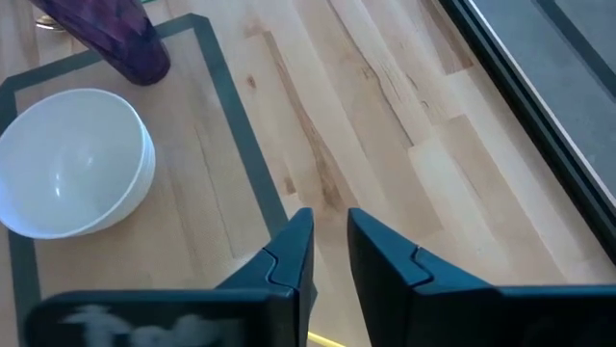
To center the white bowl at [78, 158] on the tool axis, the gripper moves 10.4 inches left and 2.0 inches down.
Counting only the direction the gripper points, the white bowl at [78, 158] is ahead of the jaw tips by 9.1 inches.
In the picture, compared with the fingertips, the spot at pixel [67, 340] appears lower.
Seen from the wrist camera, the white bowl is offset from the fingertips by 10.4 inches left.
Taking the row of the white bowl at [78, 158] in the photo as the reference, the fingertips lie below it.
